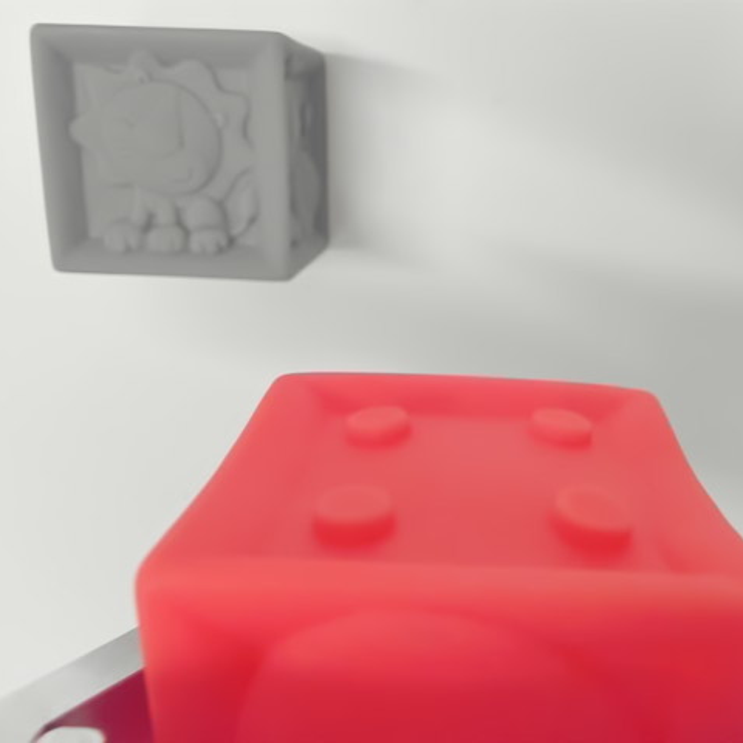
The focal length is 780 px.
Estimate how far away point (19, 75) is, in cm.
21.9
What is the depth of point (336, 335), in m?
0.239
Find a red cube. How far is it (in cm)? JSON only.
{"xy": [523, 610], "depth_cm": 6.7}
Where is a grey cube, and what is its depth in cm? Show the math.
Location: (183, 138)
Edges: (40, 148), (323, 157)
Size in the image = √((323 - 40)² + (157 - 148)²) = 283 px
True size ≈ 6.9 cm
Depth = focal length × true size / size in the image = 780 × 6.9 / 283 = 19.0 cm
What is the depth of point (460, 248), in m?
0.232
